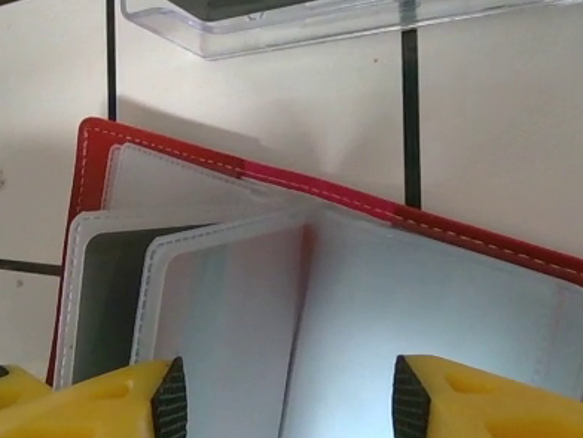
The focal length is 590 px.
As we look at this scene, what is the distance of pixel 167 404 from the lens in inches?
3.30

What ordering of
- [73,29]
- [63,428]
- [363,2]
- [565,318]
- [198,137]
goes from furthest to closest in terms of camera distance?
[73,29] > [198,137] > [363,2] > [565,318] > [63,428]

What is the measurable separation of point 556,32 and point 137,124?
0.393 ft

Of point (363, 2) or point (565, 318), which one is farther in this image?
point (363, 2)

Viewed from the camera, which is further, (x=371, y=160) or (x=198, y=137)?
(x=198, y=137)

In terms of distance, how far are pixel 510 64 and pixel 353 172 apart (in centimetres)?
4.3

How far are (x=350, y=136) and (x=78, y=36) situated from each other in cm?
10.7

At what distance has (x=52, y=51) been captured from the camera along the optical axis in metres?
0.199

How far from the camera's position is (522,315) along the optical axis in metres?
0.121

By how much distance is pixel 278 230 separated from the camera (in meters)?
0.134

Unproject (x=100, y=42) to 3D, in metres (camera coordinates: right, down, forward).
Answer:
(-0.062, -0.058, 0.186)

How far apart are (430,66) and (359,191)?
3.3 cm

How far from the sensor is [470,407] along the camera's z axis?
0.074 metres

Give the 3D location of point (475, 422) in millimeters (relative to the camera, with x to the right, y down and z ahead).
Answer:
(21, 24, 71)

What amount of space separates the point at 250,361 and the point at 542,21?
9.5cm

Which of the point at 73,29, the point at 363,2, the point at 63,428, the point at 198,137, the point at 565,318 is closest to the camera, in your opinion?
the point at 63,428

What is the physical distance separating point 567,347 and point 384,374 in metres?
0.039

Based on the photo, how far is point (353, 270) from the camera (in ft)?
0.454

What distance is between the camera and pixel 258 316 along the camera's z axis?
0.433 ft

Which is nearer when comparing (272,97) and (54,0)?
(272,97)

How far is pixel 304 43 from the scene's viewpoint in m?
0.147

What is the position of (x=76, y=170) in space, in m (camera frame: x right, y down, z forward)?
(-0.072, -0.016, 0.193)

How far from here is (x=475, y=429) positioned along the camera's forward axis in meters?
0.070
